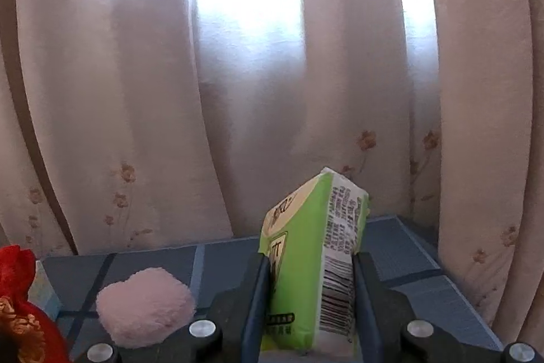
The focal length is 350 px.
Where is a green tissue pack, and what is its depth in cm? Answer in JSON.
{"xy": [310, 237], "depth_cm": 11.3}
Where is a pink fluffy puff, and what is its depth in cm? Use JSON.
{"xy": [140, 310], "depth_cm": 19.9}
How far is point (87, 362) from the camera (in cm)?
5.9
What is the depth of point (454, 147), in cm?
24.2
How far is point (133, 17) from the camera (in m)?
0.241
